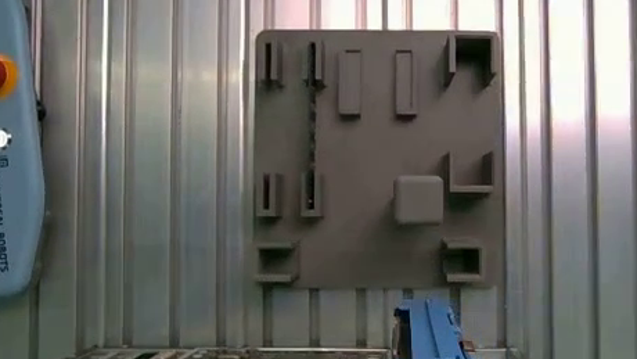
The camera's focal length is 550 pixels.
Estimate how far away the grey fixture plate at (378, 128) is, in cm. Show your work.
True size ≈ 21.5 cm
Edges: (378, 31), (378, 287)
Size in pixels = 287 − 31 = 256 px
Depth = focal length × true size ÷ size in pixels = 550 × 21.5 ÷ 256 = 46.2 cm
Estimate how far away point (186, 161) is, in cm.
46.2
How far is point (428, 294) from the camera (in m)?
0.46
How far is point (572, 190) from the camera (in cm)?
46.9
